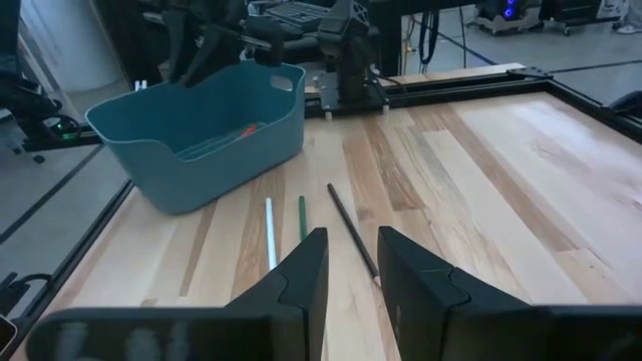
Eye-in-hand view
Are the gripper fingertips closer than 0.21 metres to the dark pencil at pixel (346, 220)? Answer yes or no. no
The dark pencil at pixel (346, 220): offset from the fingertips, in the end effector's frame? right 0.017 metres, then down 0.118 metres, then forward 0.242 metres
